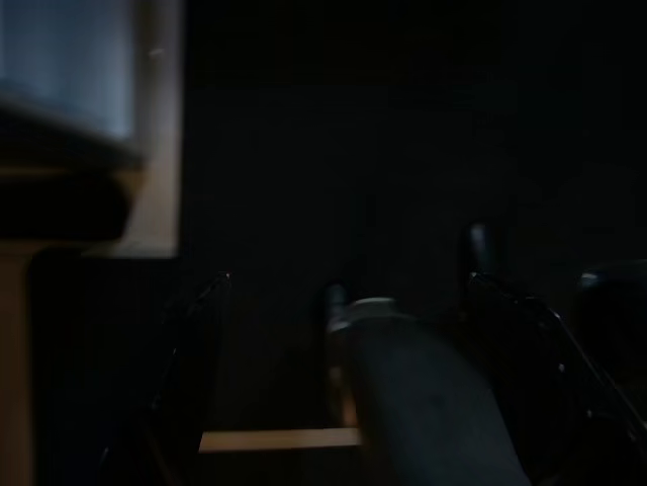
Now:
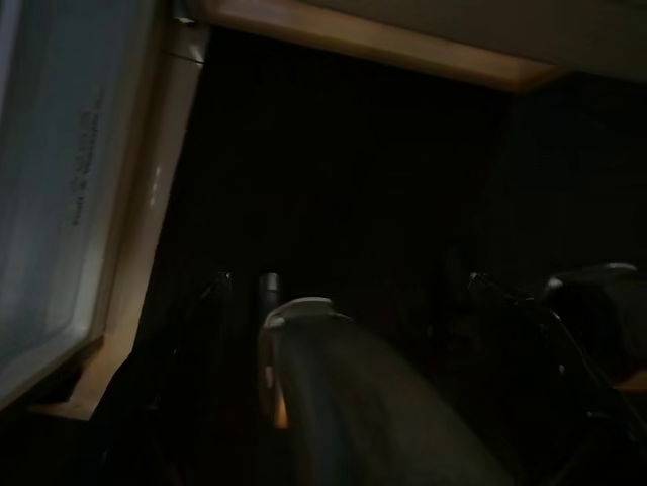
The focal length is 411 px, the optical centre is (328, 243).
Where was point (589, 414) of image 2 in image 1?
on the gripper
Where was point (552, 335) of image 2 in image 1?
on the gripper
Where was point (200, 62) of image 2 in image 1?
out of view
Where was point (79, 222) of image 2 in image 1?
out of view
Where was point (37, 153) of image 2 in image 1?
out of view
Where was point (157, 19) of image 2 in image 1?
out of view
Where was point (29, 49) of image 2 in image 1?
out of view
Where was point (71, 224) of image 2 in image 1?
out of view
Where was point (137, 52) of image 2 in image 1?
out of view
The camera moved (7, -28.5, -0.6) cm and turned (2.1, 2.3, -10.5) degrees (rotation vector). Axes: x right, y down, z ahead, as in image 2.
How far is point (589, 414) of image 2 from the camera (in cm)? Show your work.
Match in image 1: it moves with the camera, so can't triangulate
Estimated depth ≈ 6.6 cm
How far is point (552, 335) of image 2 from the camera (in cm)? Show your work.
Match in image 1: it moves with the camera, so can't triangulate
Estimated depth ≈ 7.8 cm
